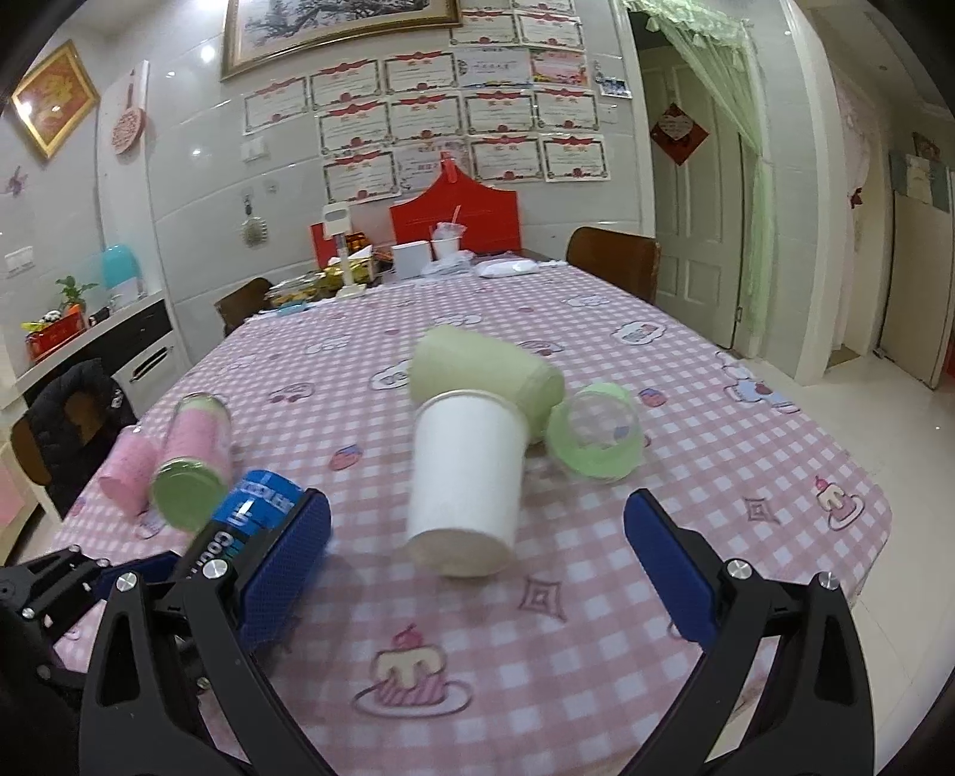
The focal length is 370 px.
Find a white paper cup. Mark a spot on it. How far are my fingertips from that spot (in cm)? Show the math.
Where the fingertips would meet: at (478, 492), depth ≈ 12.9 cm
White paper cup: at (469, 434), depth ≈ 19.4 cm
Forward = object depth - fingertip depth = 19.4 - 12.9 = 6.5 cm
Right of the fingertips ≈ -0.4 cm
Down from the fingertips ≈ -1.3 cm
Straight-line distance = sqrt(forward^2 + right^2 + down^2) = sqrt(6.5^2 + (-0.4)^2 + (-1.3)^2) = 6.6 cm
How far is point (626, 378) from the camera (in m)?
0.349
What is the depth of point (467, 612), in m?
0.163
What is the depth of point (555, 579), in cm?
17.4
